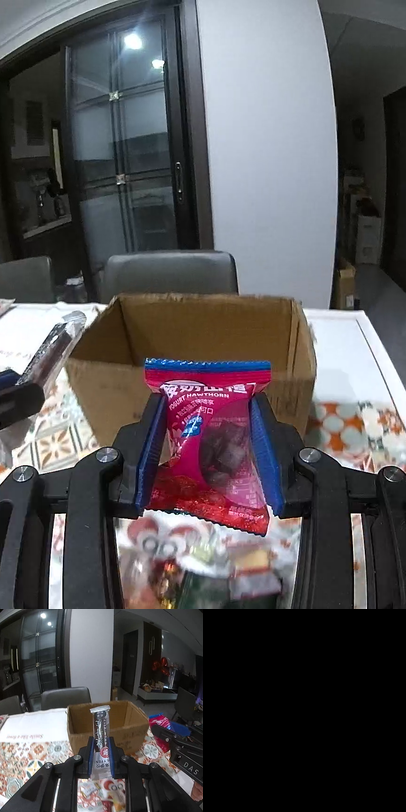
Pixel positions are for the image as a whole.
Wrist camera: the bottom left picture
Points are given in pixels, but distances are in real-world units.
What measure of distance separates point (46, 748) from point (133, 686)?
2.809 meters

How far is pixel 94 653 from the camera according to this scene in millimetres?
1129

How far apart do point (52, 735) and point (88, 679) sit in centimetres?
106.2

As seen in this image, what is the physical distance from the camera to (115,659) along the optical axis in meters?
3.398

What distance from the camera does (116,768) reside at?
63 millimetres

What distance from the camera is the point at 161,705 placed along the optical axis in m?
2.356

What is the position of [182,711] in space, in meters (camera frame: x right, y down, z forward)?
(1.232, -0.011, 1.077)

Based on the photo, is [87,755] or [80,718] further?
[80,718]

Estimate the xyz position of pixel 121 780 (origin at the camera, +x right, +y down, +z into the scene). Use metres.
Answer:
(0.063, 0.213, 0.235)

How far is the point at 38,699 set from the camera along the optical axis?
52.96 inches

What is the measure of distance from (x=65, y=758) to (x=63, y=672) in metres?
1.222

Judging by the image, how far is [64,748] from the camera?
33.7 centimetres

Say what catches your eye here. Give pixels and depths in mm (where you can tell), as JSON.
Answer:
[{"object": "patterned tablecloth", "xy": [16, 757]}, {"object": "open cardboard box", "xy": [135, 732], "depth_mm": 245}]

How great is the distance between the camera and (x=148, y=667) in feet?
7.035

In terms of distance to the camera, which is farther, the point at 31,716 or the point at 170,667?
the point at 170,667

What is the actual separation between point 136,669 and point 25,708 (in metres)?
3.059

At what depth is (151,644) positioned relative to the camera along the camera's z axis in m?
1.757

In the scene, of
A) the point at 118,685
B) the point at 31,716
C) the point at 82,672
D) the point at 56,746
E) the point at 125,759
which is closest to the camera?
the point at 125,759
